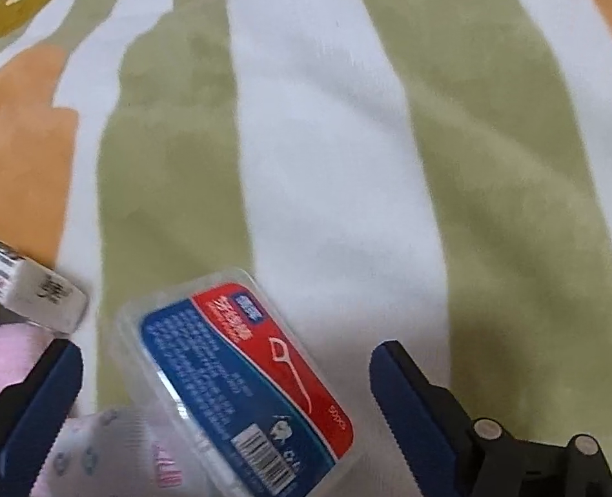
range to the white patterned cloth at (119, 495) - 4 inches
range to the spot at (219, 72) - 7 inches
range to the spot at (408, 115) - 5 inches
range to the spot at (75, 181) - 7 inches
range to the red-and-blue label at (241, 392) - 4 inches
